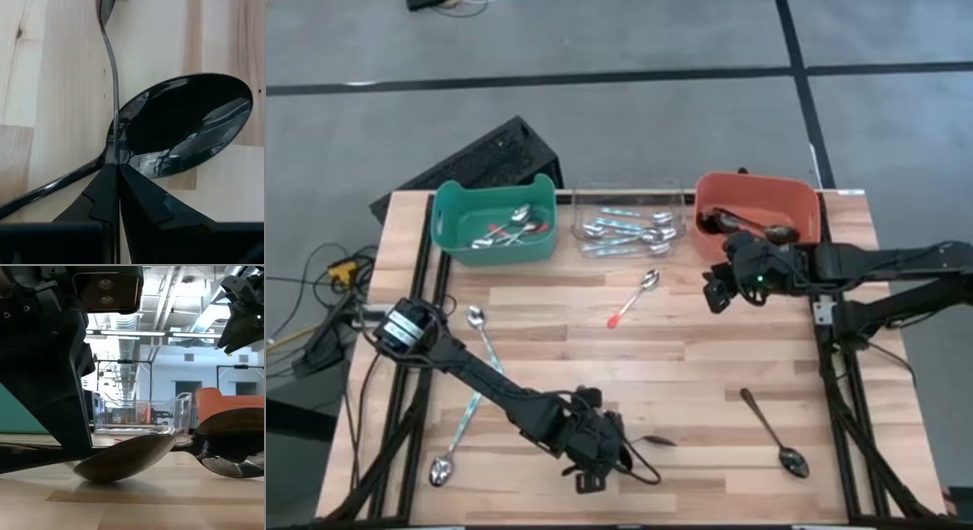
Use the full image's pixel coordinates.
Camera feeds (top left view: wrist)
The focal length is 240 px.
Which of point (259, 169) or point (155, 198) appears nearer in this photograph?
point (155, 198)

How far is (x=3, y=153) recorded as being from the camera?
0.356 ft

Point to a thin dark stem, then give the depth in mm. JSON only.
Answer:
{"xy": [110, 59], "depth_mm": 125}

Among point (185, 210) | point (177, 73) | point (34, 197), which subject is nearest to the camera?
point (185, 210)

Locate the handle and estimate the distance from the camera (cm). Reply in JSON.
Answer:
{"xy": [27, 197], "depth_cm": 10.8}

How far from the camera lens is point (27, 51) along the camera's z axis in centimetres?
11.6

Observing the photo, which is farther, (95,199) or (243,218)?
(243,218)

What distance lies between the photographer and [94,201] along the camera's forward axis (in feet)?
0.23

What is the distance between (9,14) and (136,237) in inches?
4.78

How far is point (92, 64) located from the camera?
12.3cm

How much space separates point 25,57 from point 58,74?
1.9 centimetres

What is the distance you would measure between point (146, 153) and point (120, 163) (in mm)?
14

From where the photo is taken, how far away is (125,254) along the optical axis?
0.11 metres

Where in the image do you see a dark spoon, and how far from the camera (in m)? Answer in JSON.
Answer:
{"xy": [180, 125], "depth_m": 0.118}

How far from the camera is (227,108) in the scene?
0.399 feet

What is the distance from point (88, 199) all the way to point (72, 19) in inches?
3.84

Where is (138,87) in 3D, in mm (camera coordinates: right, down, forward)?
(3, -23, 127)

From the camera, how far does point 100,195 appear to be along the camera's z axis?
0.241 feet

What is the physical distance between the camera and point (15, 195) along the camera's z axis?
0.354 feet

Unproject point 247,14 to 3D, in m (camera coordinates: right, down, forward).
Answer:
(0.064, -0.066, 0.145)
